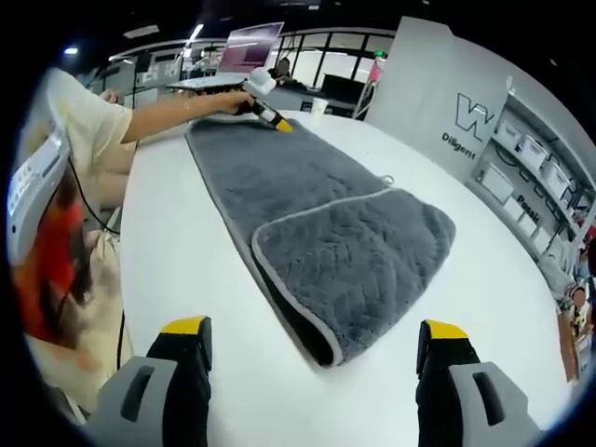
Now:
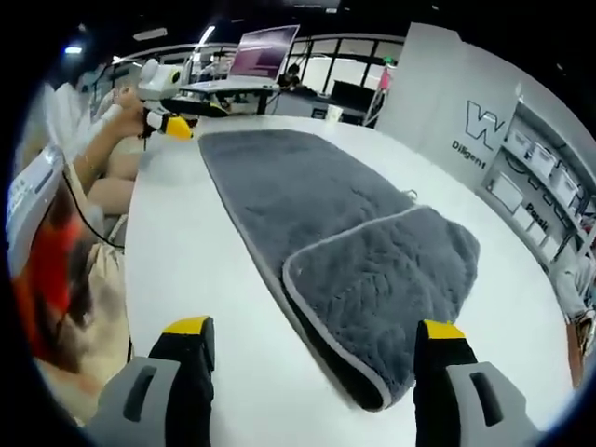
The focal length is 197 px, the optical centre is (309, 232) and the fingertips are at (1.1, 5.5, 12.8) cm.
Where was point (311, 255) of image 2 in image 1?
[279, 226]
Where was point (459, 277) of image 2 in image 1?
[429, 253]
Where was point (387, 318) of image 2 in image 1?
[346, 281]
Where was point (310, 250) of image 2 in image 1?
[279, 223]
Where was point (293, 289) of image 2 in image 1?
[260, 254]
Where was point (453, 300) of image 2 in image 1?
[421, 273]
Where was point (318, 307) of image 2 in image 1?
[280, 268]
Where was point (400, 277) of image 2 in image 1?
[363, 247]
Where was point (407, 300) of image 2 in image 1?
[368, 268]
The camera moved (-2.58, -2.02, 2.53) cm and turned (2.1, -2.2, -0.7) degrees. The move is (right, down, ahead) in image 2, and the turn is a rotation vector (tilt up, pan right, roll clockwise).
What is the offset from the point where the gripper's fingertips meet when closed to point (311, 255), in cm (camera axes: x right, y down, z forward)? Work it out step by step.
Same point in image 1: (279, 226)
Lens distortion: small
Without the rotation = (279, 226) rotated by (-2.1, 2.2, 0.7) degrees = (287, 233)
Parallax in x = 287 - 311 = -24 px
Pixels from centre = 287 - 309 = -22 px
Depth = (focal length * move right - pixels from centre * move ahead) / parallax = (197 * (-2.58) - (-22) * 2.53) / (-24) = (-508.26 - (-55.66)) / (-24) = -452.6 / (-24) = 18.9 cm
Right of the camera = (x - centre x) * depth / focal length = (311 - 309) * 18.9 / 197 = 0.2 cm
Down from the camera = (y - centre y) * depth / focal length = (255 - 232) * 18.9 / 197 = 2.2 cm
From the fingertips = (right, down, depth) - fingertips = (0.2, 2.2, 18.9) - (1.1, 5.5, 12.8) = (-0.9, -3.3, 6.1) cm
Between the fingers? no
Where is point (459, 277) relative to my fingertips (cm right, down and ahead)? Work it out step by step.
Same point in image 1: (429, 253)
Lens distortion: too large to triangulate
Depth by eye ~ 19.6 cm
Right of the camera ~ 19.5 cm
Down from the camera ~ 5.9 cm
From the fingertips = (right, down, depth) - fingertips = (19.5, 5.9, 19.6) - (1.1, 5.5, 12.8) = (18.4, 0.4, 6.8) cm
Between the fingers? no
